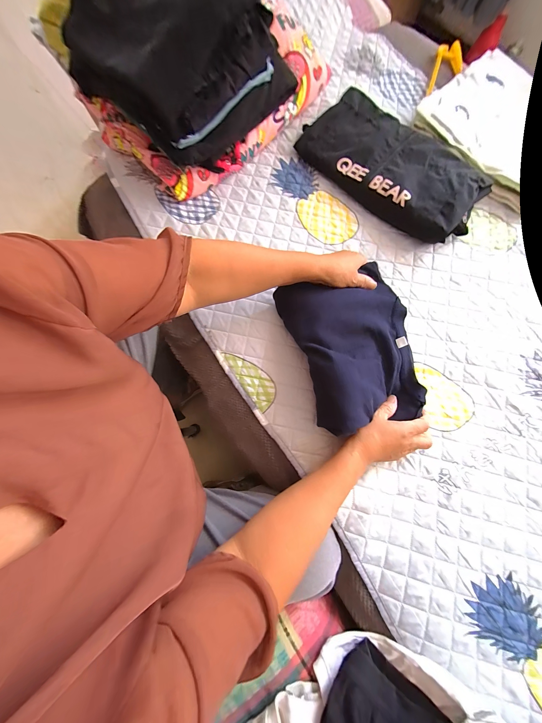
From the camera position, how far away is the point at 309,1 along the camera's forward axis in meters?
0.665

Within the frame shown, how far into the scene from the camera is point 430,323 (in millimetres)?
469

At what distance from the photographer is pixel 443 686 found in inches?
12.72

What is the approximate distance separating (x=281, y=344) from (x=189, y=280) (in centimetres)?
20.2

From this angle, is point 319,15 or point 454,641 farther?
point 319,15

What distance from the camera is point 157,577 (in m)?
0.183

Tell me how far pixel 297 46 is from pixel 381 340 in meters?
0.683

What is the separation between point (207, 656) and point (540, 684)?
508 millimetres

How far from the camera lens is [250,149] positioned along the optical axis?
534mm

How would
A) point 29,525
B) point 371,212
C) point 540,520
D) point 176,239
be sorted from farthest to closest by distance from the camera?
1. point 371,212
2. point 540,520
3. point 176,239
4. point 29,525

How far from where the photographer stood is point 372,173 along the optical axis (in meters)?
0.490

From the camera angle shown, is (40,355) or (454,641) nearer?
(40,355)

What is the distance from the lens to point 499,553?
0.376 meters

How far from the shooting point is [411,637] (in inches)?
13.95

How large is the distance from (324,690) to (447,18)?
2285 mm

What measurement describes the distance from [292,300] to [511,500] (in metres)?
0.500

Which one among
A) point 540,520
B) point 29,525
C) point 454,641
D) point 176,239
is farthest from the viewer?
point 540,520

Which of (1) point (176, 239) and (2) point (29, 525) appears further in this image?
(1) point (176, 239)

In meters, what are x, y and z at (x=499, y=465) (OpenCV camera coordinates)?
(0.397, 0.180, 0.409)

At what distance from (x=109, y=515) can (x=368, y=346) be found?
38.1cm

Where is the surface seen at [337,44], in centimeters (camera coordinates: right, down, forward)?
(18.9, -90.7, 67.4)

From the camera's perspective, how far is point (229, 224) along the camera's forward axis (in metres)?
0.515

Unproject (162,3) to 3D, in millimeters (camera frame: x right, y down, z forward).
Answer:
(-160, -530, 348)
